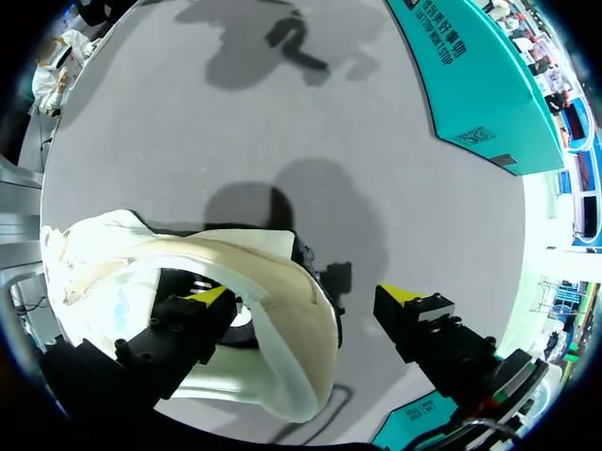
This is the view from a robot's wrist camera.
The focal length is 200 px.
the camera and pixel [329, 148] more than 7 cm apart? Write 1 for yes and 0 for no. 1
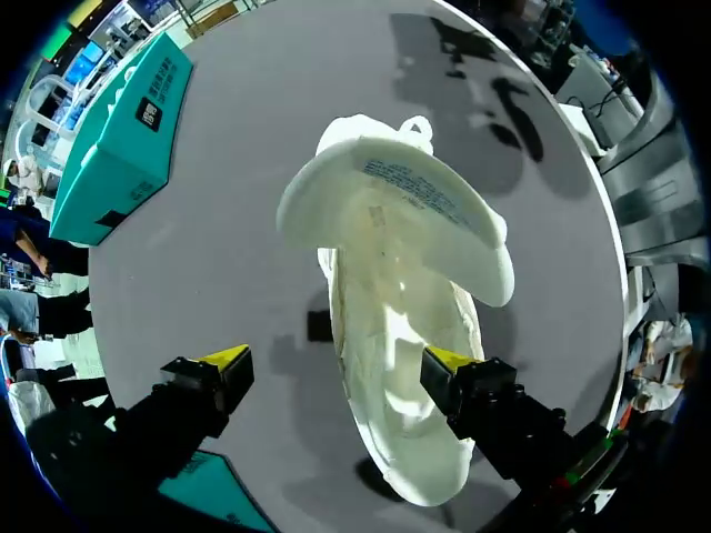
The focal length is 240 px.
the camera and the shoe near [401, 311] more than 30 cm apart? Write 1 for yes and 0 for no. 0
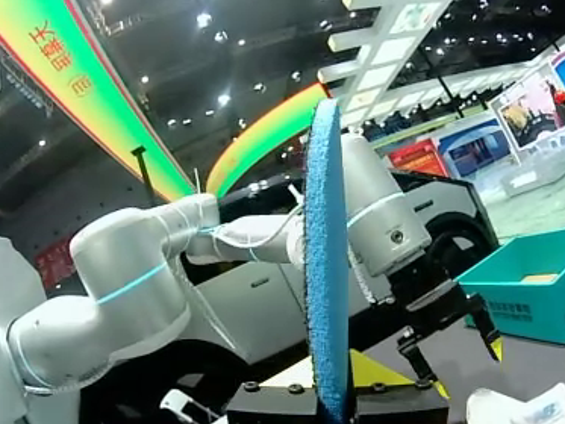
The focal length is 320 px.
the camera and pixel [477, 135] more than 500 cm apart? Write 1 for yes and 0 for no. 1
